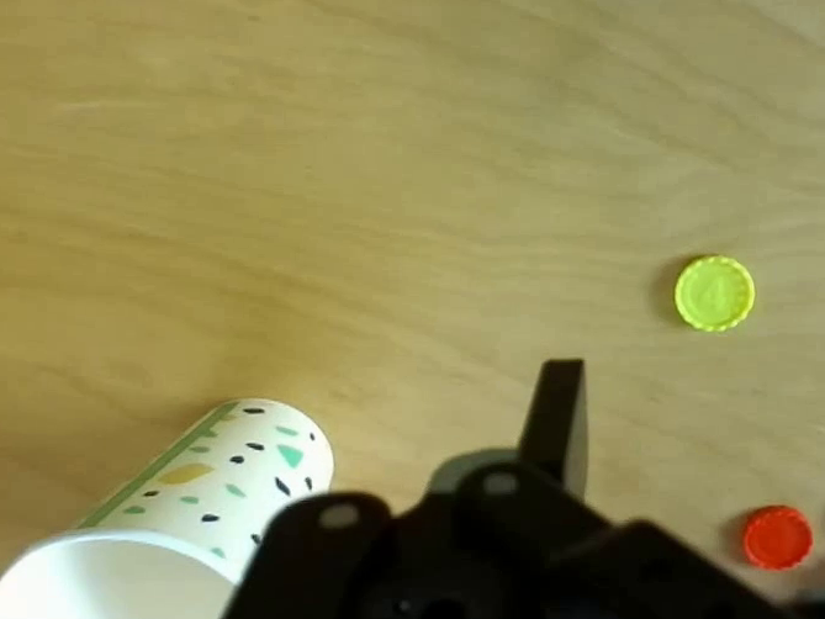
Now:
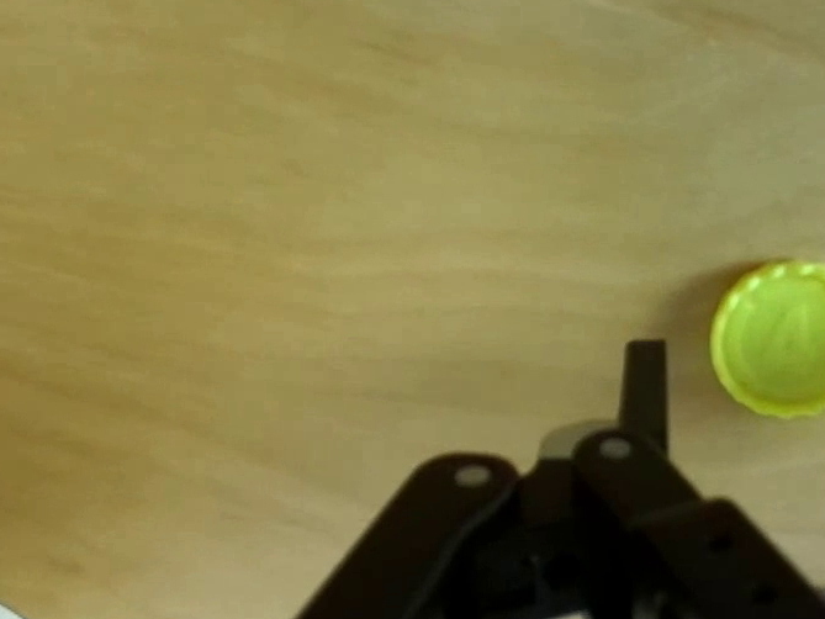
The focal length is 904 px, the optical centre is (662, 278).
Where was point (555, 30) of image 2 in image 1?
[602, 145]
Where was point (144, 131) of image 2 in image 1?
[407, 183]
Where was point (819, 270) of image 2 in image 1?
[729, 261]
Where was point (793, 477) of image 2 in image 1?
[709, 362]
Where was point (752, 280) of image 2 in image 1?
[697, 263]
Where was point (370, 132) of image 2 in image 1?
[513, 188]
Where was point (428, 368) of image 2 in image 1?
[531, 300]
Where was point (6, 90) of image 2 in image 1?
[345, 163]
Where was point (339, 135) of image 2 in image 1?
[498, 188]
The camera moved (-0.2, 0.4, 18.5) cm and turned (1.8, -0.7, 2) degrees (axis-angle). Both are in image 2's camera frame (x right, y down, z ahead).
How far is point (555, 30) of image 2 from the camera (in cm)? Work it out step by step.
In image 1: (602, 145)
Lens distortion: small
With the camera's turn undone = (602, 145) rotated by (-1.8, 0.7, -2) degrees = (609, 176)
Parallax in y = 176 - 30 = 146 px
Pixels from centre = 176 - 278 = -102 px
Depth = (focal length * move down - pixels from centre * move ahead) / parallax = (904 * 0.4 - (-102) * 18.5) / 146 = (361.6 - (-1887)) / 146 = 2248.6 / 146 = 15.4 cm
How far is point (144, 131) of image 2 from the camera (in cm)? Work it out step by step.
In image 1: (407, 183)
Lens distortion: small
With the camera's turn undone = (407, 183) rotated by (-1.8, 0.7, -2) degrees = (417, 221)
Parallax in x = 417 - 144 = 273 px
Pixels from centre = 417 - 662 = -245 px
Depth = (focal length * move right - pixels from centre * move ahead) / parallax = (904 * (-0.2) - (-245) * 18.5) / 273 = (-180.8 - (-4532.5)) / 273 = 4351.7 / 273 = 15.9 cm
